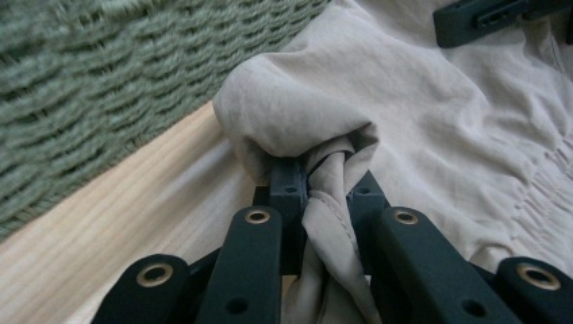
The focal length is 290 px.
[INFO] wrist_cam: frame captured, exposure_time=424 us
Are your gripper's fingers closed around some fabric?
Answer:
Yes, a fold of the fabric is pinched between your fingers.
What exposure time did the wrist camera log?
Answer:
The log gives an exposure time of 424 us.
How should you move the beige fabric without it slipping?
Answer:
Keep a firm grip on the bunched fold and lift slowly so the fabric doesn't slide out or snag.
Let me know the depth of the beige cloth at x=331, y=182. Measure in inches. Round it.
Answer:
4
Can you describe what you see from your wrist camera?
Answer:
Your dark gripper fingers are holding a bunched fold of beige cloth, with more of the cloth spread out to the right. Pale wood is visible on the left, next to a green woven surface at the upper left. Another dark piece of hardware shows at the top right.
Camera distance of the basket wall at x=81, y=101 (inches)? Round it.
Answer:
5
